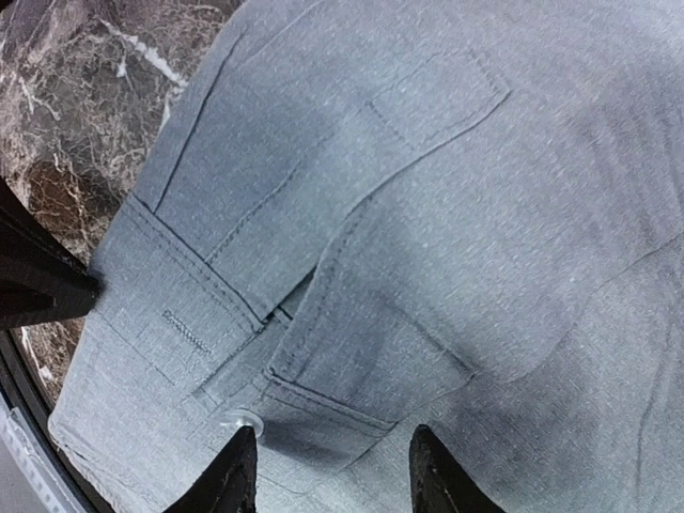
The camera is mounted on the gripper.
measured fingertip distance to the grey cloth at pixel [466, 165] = 3.3in
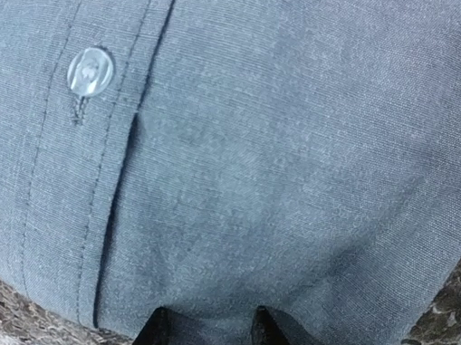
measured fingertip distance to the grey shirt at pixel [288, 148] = 2.4in
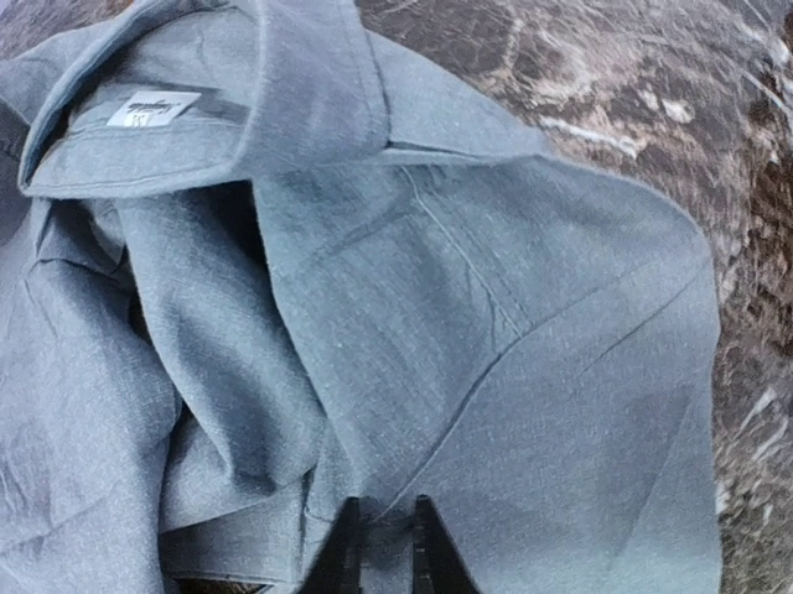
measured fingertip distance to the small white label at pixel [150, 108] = 6.0in
